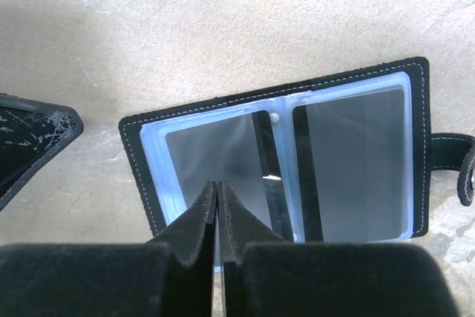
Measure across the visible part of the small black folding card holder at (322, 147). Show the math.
True size ≈ 17.7 cm
Edge pixels: (143, 202), (470, 135)
Size in the image = √((470 - 143)² + (202 - 135)²) = 334 px
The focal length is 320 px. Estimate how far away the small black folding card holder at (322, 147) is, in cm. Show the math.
Distance from the camera = focal length × true size / size in the image = 320 × 17.7 / 334 = 17.0 cm
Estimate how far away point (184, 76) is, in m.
0.162
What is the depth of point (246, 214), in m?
0.102
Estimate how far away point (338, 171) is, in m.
0.170
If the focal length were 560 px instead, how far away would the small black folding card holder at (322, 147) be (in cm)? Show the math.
Distance from the camera = focal length × true size / size in the image = 560 × 17.7 / 334 = 29.7 cm
